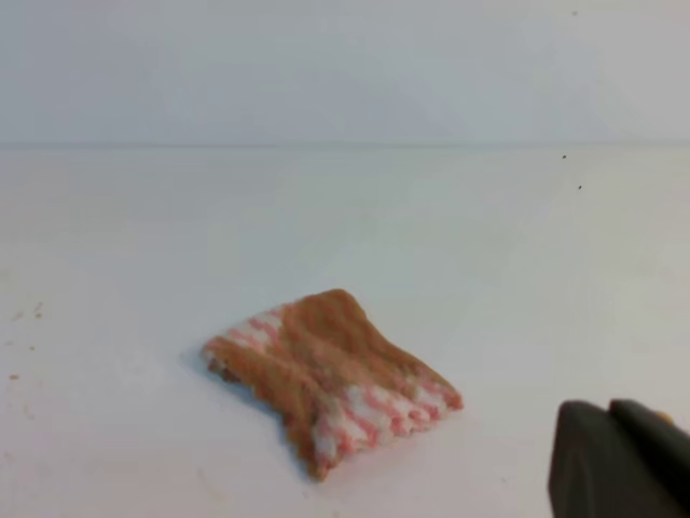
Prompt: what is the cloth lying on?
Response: a pale, flat surface

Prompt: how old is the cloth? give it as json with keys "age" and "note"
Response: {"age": null, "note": "can't tell the cloth's age from a photo"}

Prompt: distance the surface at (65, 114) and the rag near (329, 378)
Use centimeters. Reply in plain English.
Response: I get 37.0 cm.

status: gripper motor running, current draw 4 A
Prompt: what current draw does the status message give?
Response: 4 A

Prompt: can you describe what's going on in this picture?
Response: a folded brown cloth with pink and white patterned ends is lying on a plain pale surface. there are a few small dark specks around, and a bluish-grey strip runs across the top of the view. part of a dark gripper shows in the bottom right corner.

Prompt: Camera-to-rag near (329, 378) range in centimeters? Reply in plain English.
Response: Close to 33.7 cm.

